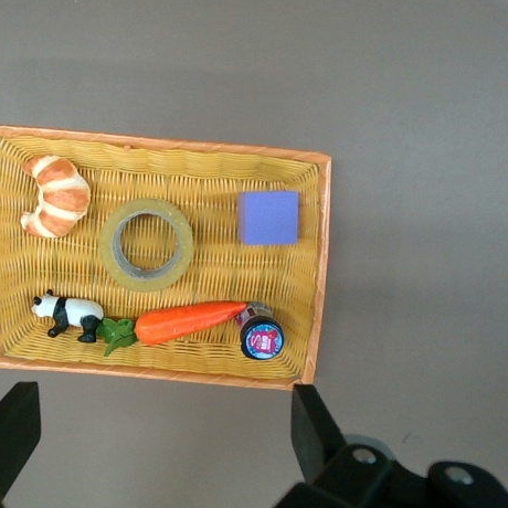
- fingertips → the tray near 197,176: 15.9 inches
